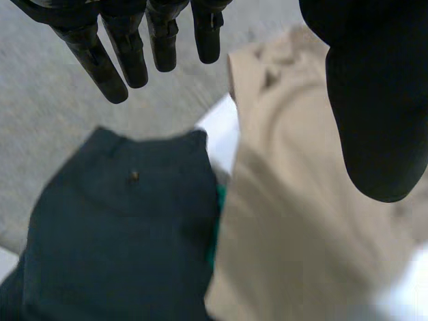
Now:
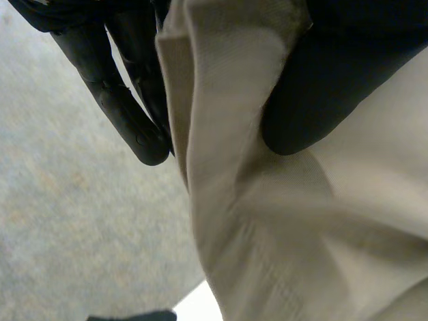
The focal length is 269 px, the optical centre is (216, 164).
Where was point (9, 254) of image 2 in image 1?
out of view
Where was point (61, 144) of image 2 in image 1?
out of view
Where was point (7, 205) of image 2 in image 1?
out of view
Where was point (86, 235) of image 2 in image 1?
[19, 109]
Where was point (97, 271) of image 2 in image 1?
[46, 148]
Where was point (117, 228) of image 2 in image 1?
[55, 99]
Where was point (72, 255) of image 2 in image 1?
[11, 133]
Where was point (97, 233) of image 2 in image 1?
[32, 106]
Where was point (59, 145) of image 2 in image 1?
out of view
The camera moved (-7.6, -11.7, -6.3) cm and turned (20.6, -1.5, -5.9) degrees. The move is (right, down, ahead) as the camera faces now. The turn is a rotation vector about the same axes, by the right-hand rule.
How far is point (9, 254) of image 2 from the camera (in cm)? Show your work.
Match in image 1: out of view, so can't triangulate
Depth ~ 56.3 cm
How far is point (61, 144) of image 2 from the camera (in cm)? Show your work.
Match in image 1: out of view, so can't triangulate
Depth ~ 59.8 cm
